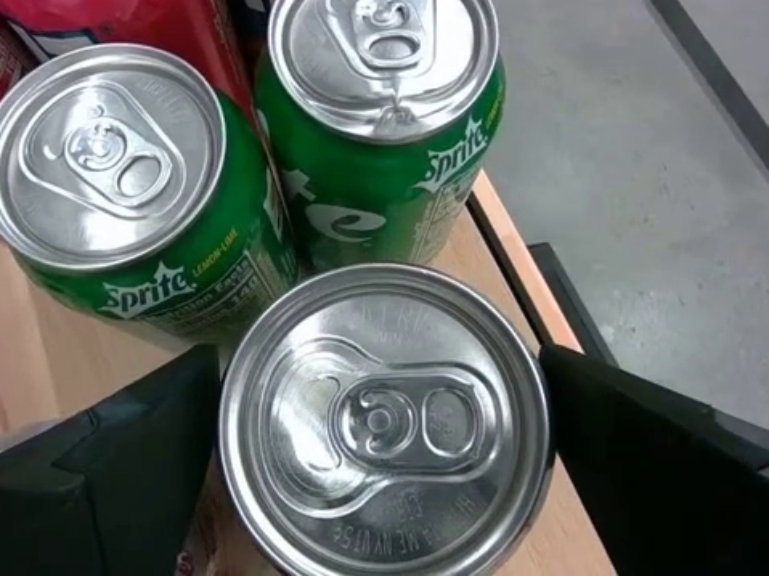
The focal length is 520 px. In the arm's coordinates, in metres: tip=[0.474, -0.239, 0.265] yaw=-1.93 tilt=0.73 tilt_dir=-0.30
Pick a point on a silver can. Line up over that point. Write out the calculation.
Silver can: at (384, 419)
Going straight down, the gripper lands at: (393, 372)
Offset right in the picture ≈ -0.003 m
Offset up in the picture ≈ -0.012 m
Picture right, in the arm's axes = (cos(yaw), sin(yaw)) = (cos(-1.93), sin(-1.93)) = (-0.352, -0.936)
Picture up, in the arm's axes = (-sin(yaw), cos(yaw)) = (0.936, -0.352)
Move = offset right × picture right + offset up × picture up = -0.003 × (-0.352, -0.936) + (-0.012) × (0.936, -0.352) = (-0.010, 0.007) m
New position = tip + move = (0.474, -0.239) + (-0.010, 0.007) = (0.464, -0.232) m
Distance to move = √((-0.010)² + 0.007²) = 0.012 m
Lined up before the move (within 0.02 m)? 0.012 < 0.02, so yes
